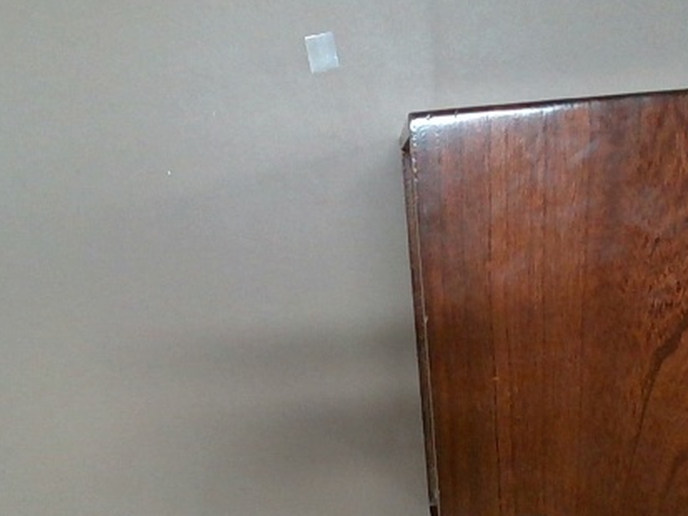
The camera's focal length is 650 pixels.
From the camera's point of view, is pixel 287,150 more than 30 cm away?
yes

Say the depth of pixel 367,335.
Somewhere near 57.6 cm.

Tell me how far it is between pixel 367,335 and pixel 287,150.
Roughly 17.6 cm in a straight line.

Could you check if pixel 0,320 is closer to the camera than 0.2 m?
no

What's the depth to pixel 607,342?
I'd estimate 35.8 cm.

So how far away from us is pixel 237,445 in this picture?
The camera is 59.5 cm from pixel 237,445.

